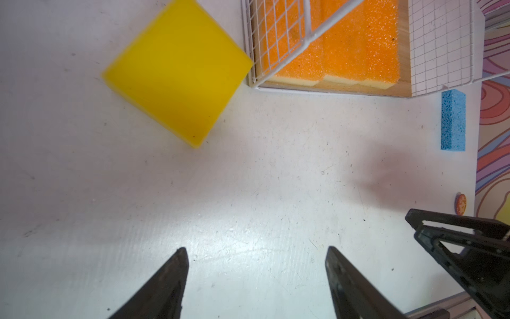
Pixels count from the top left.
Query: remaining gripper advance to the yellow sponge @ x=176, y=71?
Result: Close to 8.2 centimeters.
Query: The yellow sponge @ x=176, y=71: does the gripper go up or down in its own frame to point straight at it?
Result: You'd move up.
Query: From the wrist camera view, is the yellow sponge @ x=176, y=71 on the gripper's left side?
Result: yes
